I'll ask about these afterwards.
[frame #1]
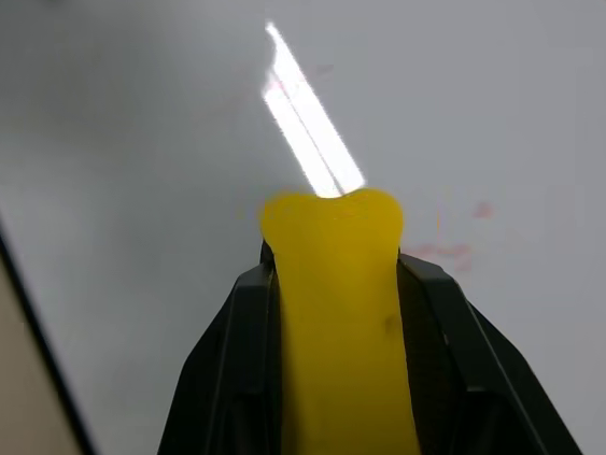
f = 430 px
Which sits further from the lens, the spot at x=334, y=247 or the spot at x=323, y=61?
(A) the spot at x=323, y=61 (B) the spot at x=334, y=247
A
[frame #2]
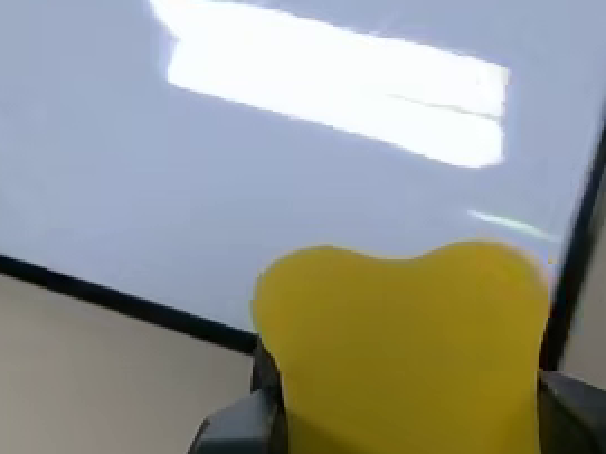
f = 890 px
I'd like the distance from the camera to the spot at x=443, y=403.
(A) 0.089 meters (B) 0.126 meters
A
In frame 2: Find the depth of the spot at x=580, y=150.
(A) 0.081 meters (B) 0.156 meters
B
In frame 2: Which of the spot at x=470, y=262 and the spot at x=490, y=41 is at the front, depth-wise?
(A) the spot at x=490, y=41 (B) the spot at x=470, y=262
B
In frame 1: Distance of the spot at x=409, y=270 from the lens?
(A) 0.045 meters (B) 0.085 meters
B
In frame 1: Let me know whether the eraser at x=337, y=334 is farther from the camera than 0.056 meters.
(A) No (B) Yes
B
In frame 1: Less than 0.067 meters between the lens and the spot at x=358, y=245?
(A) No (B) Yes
A
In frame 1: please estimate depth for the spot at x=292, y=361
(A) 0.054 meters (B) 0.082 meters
B
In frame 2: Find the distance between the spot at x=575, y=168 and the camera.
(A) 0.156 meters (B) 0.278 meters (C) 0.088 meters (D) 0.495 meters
A
